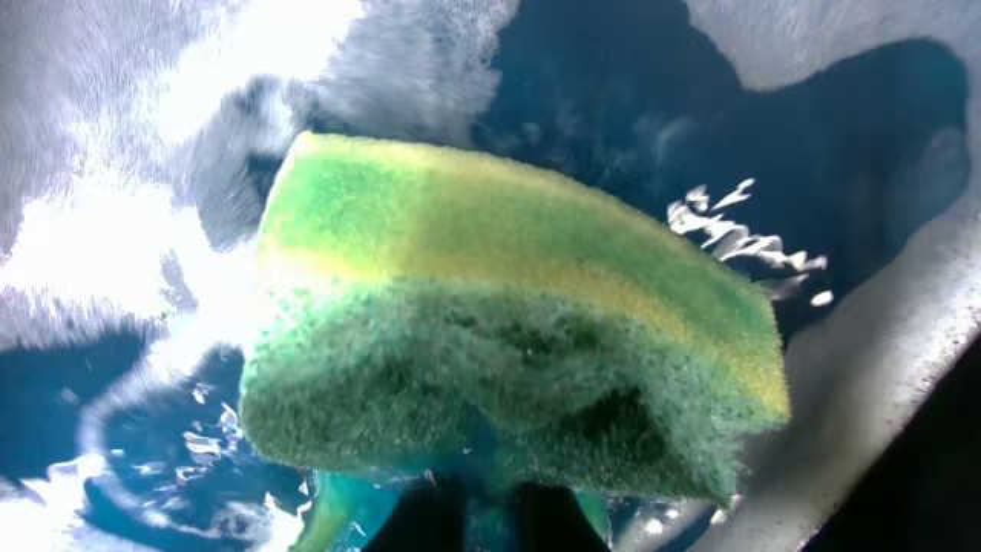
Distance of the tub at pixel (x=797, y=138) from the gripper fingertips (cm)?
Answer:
7.4
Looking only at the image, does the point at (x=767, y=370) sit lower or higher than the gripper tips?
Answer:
Higher.
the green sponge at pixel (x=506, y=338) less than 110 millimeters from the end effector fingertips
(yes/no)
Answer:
Yes.
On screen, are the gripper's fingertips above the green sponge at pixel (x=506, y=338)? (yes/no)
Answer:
No.
